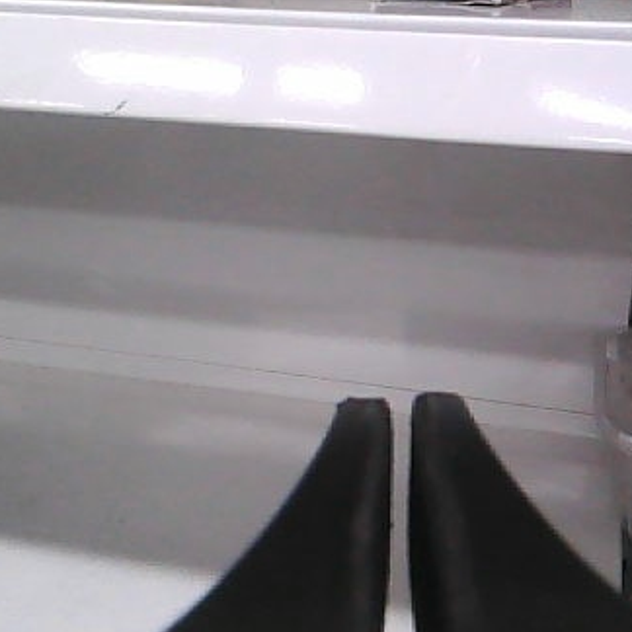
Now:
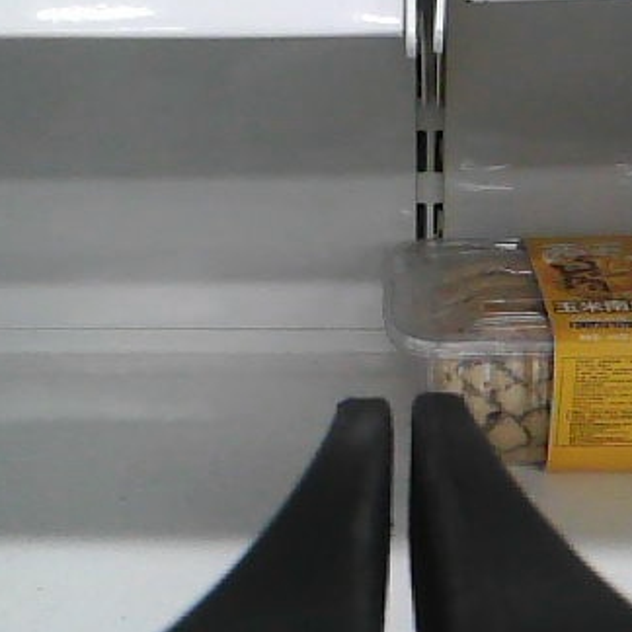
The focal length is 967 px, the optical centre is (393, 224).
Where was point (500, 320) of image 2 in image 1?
out of view
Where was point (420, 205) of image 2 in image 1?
out of view
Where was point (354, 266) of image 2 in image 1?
[560, 345]
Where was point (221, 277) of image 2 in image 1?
[427, 341]
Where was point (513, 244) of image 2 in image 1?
out of view
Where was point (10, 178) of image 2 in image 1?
[243, 225]
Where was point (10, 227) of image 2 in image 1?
[237, 271]
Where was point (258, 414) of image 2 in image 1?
hidden
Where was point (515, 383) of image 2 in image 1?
out of view
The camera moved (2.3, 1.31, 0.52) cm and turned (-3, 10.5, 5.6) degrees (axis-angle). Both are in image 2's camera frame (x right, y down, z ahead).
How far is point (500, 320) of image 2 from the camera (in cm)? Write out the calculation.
Match in image 1: out of view, so can't triangulate
Estimated depth ~ 49.5 cm
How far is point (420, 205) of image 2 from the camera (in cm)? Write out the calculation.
Match in image 1: out of view, so can't triangulate
Estimated depth ~ 62.3 cm
